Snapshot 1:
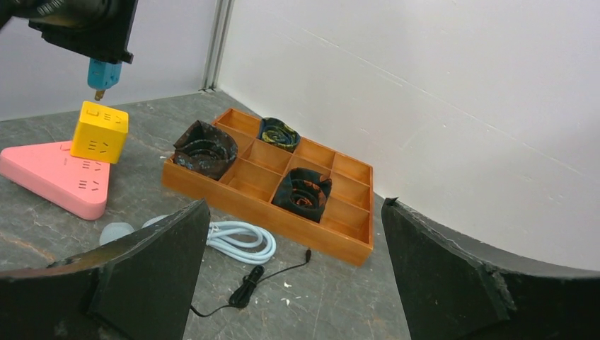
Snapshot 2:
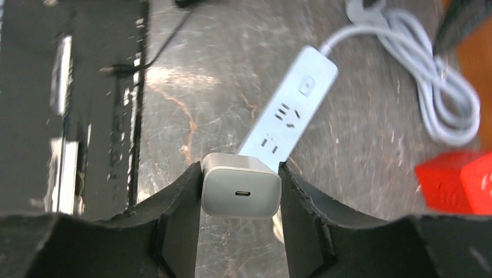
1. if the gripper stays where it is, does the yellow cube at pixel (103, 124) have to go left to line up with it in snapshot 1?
no
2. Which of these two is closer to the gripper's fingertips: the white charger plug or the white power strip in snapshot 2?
the white charger plug
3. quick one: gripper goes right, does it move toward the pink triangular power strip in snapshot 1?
no
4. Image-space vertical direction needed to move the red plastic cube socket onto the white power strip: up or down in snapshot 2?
up
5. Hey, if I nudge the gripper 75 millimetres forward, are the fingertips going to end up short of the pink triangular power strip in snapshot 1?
yes
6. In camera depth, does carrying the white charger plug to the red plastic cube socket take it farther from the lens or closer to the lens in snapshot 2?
farther
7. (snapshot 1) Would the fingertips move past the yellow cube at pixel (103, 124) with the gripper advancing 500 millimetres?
yes
